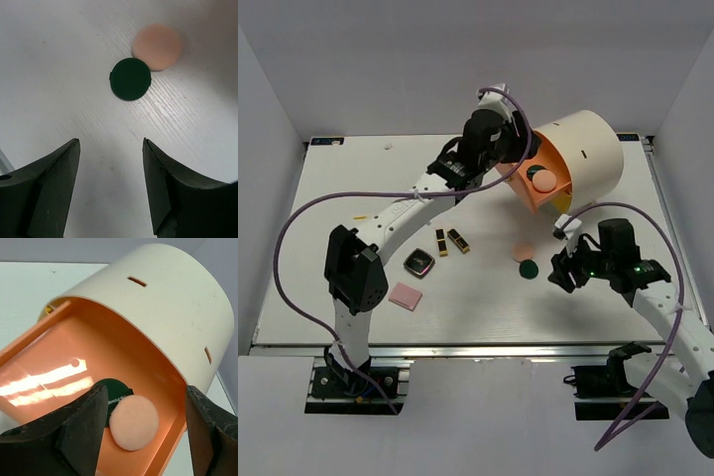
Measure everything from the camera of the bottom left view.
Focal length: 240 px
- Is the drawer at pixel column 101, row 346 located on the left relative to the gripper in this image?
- yes
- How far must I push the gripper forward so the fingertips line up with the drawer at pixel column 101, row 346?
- In the pointing direction, the distance still to close between the jaws and the drawer at pixel column 101, row 346 is 10.5 centimeters.
